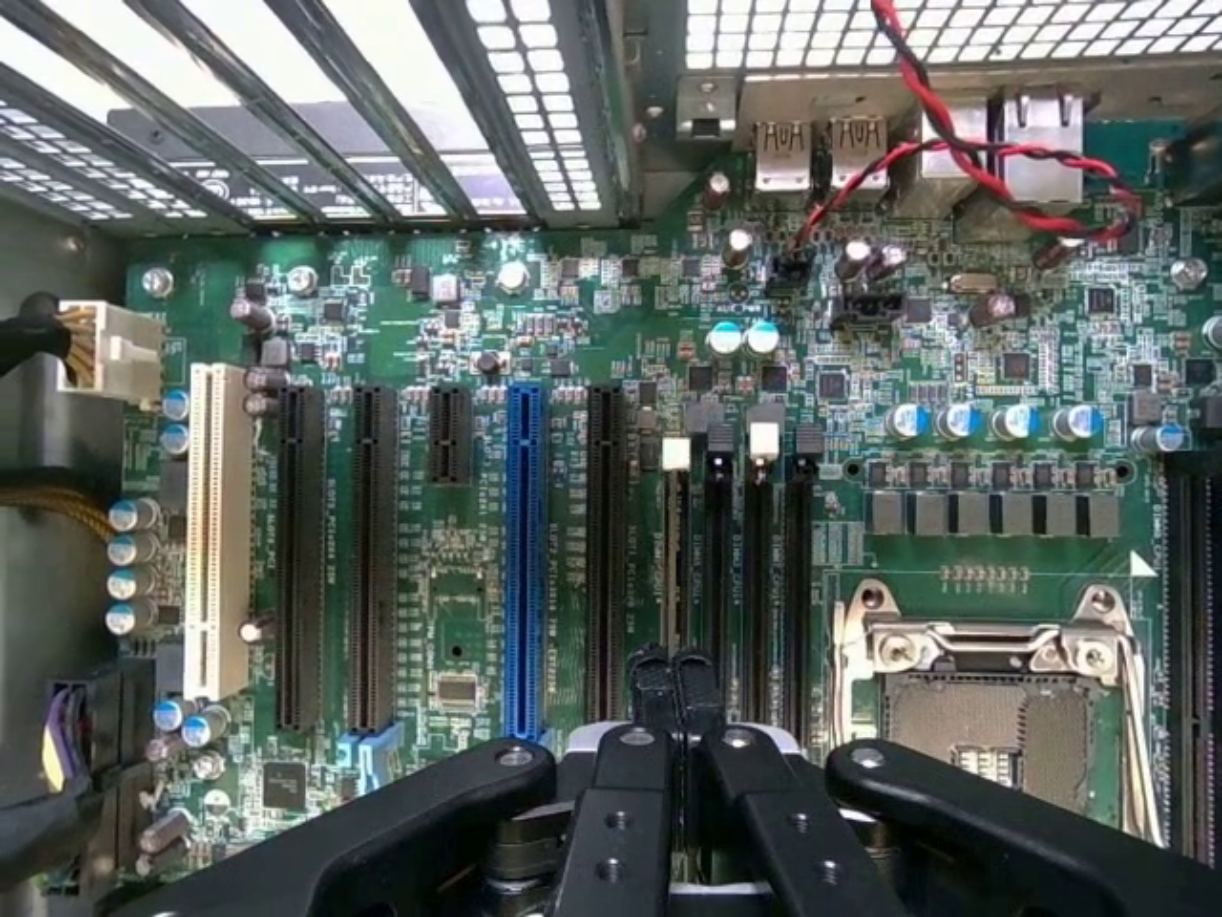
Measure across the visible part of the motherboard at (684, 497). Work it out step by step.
Physical span: about 26.9 cm
Edge pixels: (119, 516), (1167, 482)
Span in the image = sqrt((1167 - 119)^2 + (516 - 482)^2) = 1049 px
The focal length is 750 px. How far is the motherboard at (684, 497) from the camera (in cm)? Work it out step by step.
Depth = focal length * physical span / span in the image = 750 * 26.9 / 1049 = 19.2 cm
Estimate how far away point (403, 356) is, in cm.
20.1
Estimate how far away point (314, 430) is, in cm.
19.7
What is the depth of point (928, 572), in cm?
18.9
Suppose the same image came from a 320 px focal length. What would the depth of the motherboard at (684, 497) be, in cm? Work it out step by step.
Depth = focal length * physical span / span in the image = 320 * 26.9 / 1049 = 8.2 cm
